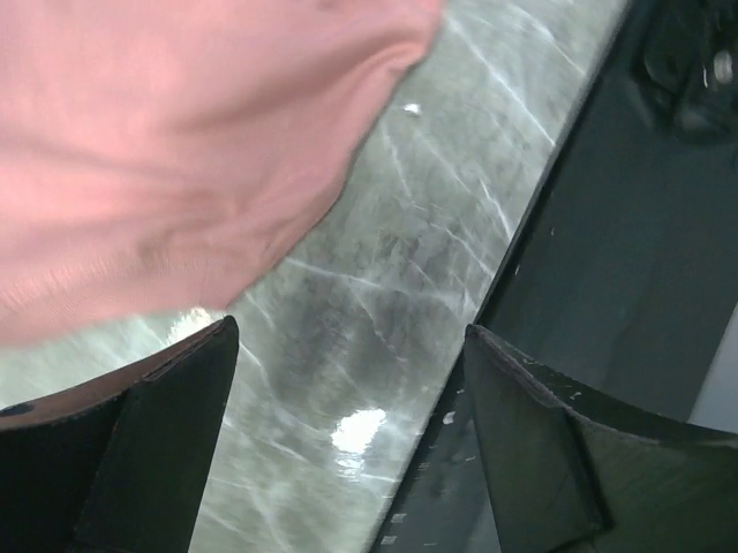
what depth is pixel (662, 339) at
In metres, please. About 0.225 metres.
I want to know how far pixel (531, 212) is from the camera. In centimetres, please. About 22.4 centimetres.
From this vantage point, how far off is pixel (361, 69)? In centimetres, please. Approximately 21.0 centimetres.
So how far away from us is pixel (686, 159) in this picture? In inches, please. 9.1 inches from the camera.
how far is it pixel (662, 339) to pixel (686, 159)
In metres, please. Around 0.094 metres, point to point.
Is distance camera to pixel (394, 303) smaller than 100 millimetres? no
